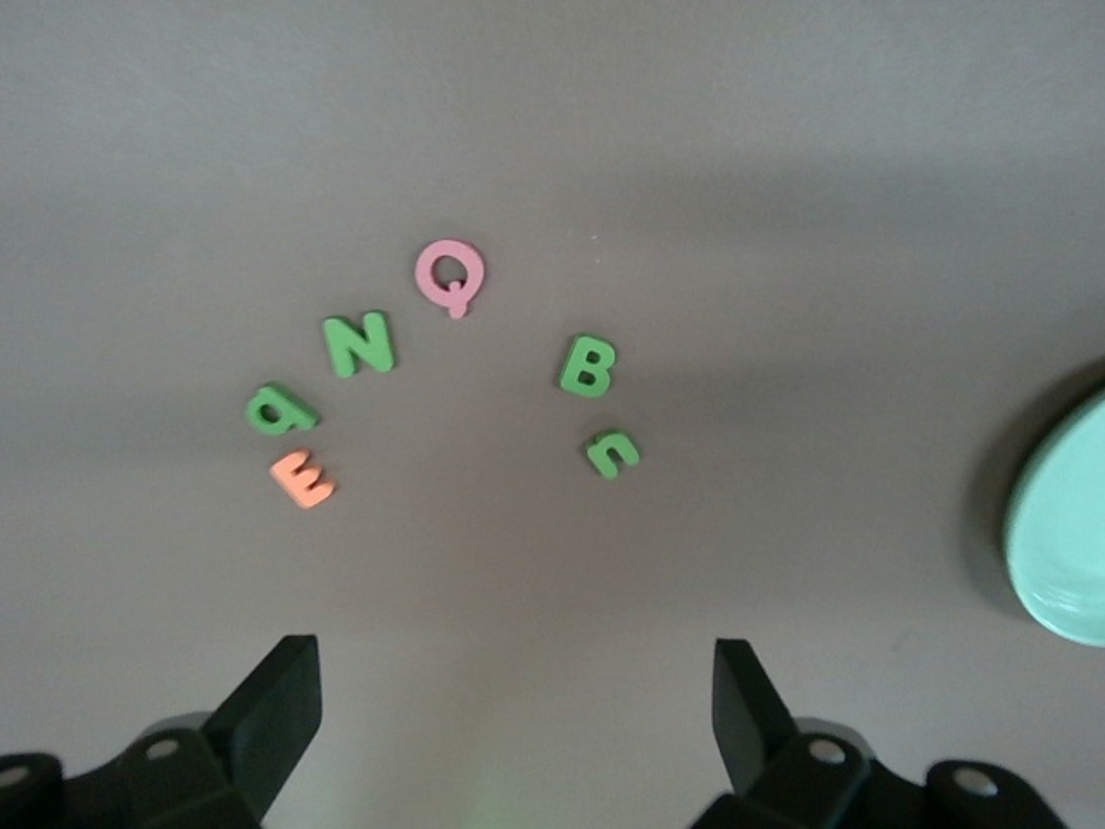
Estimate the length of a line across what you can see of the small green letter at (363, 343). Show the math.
True size ≈ 3.1 cm
Edge pixels: (329, 349), (389, 340)
Size in pixels = sqrt((389 - 329)^2 + (349 - 340)^2) = 61 px
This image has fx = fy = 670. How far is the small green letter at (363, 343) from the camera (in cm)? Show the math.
Depth = focal length * true size / size in pixels = 670 * 3.1 / 61 = 34.0 cm
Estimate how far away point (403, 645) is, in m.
0.430
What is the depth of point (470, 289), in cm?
33.5
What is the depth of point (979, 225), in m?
0.346
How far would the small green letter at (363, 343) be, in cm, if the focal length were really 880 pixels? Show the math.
Depth = focal length * true size / size in pixels = 880 * 3.1 / 61 = 44.7 cm
